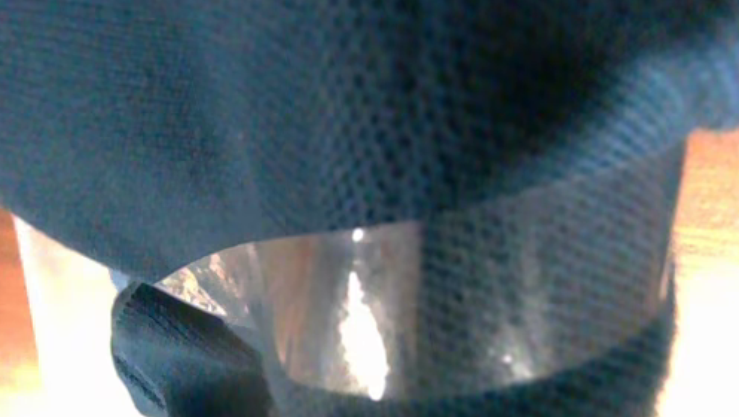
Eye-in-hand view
the spot at 63,291 distance from viewpoint: 35.2 centimetres
the spot at 733,236 camera range: 31.2 centimetres
3D distance between the spot at 63,291 and the spot at 696,256: 44.4 centimetres
d(the spot at 15,307, the spot at 724,383): 68.1 centimetres
the spot at 738,139 depth estimate: 30.2 centimetres
which farther the spot at 724,383 vs the spot at 15,307: the spot at 15,307
distance from the spot at 738,139 to the spot at 699,319: 12.3 centimetres
